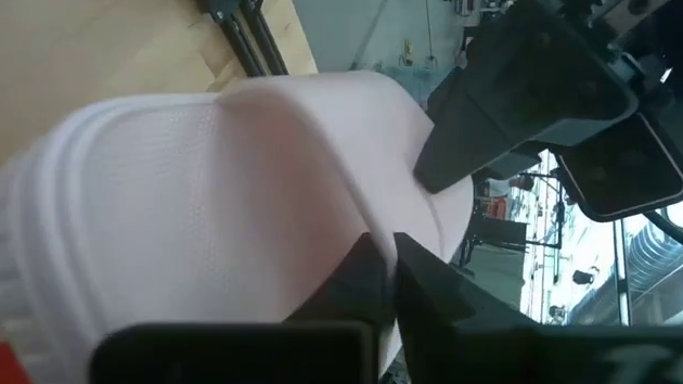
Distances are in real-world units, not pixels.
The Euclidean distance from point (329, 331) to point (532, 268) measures 434 cm.
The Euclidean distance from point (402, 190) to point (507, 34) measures 8 cm.
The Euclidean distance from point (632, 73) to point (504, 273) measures 416 cm.
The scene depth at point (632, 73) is 13 cm.
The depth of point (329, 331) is 4 cm.
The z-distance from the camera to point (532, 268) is 377 cm.
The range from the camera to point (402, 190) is 13 cm.
